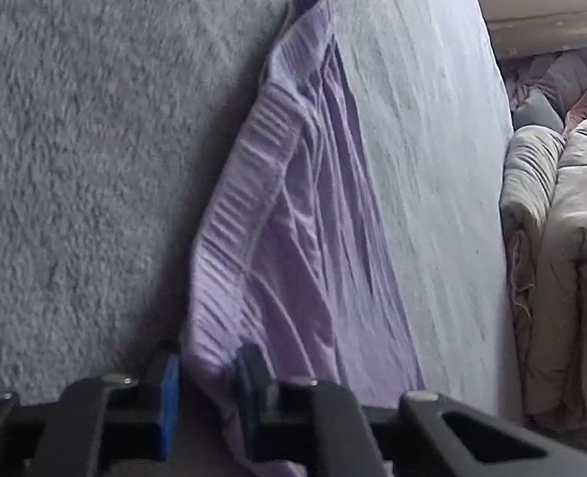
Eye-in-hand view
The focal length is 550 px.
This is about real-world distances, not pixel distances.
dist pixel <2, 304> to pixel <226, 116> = 121 mm
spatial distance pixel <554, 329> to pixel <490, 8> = 1830 mm
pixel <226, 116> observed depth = 212 mm
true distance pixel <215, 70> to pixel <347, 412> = 153 mm
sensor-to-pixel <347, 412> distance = 95 mm
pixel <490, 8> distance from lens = 2289 mm
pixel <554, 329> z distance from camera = 987 mm
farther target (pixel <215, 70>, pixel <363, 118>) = Pixel <363, 118>
